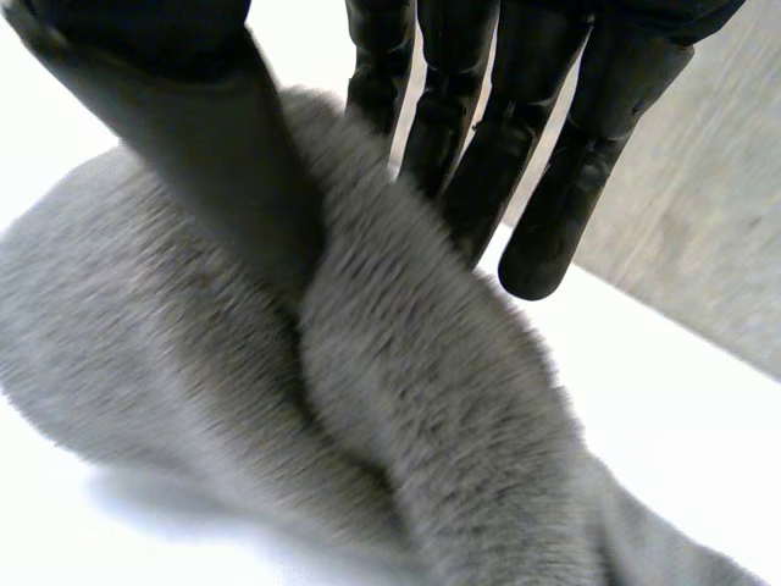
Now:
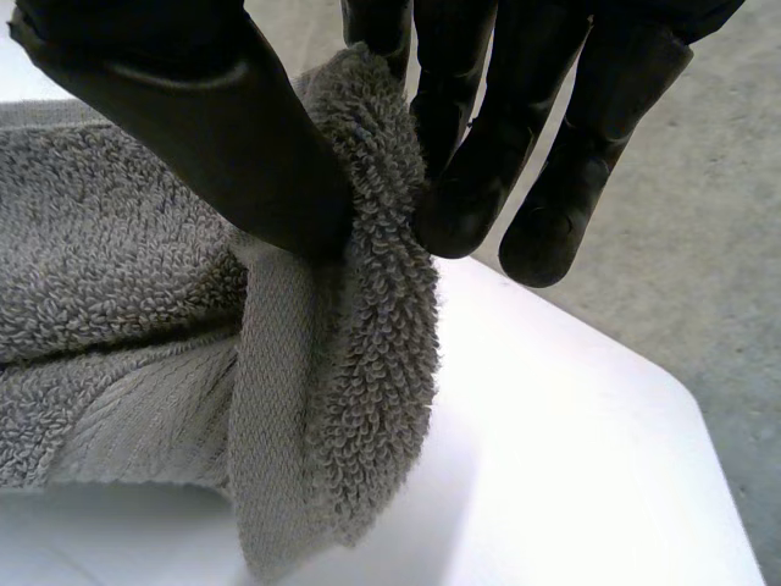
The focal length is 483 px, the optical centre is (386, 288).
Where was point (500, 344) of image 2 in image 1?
out of view
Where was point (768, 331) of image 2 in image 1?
out of view
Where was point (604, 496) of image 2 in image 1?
out of view
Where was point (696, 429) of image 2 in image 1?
out of view
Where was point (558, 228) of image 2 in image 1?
on the gripper
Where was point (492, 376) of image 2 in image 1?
out of view
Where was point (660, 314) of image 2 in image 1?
out of view
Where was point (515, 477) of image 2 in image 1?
out of view
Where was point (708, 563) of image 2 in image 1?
out of view
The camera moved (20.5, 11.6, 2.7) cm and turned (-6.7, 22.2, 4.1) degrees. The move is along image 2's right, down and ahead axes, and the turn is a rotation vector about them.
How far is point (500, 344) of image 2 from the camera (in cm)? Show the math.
Same point in image 1: out of view, so can't triangulate
Depth by eye ≈ 48.6 cm
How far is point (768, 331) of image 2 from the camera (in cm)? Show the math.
Same point in image 1: out of view, so can't triangulate
Depth by eye ≈ 54.8 cm
